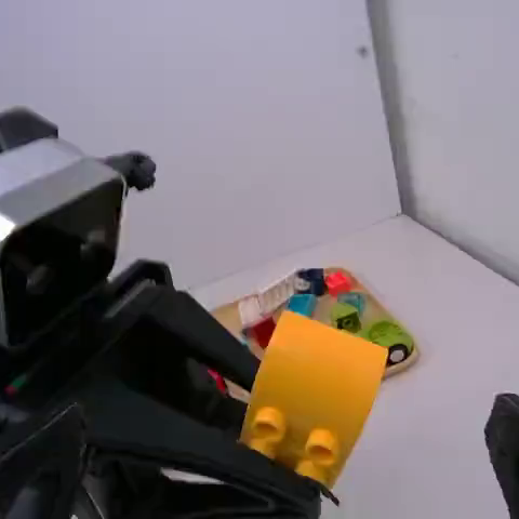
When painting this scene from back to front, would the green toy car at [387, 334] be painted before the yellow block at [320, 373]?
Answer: Yes.
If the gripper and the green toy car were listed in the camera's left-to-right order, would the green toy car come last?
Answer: Yes.
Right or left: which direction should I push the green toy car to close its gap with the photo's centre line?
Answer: Left.
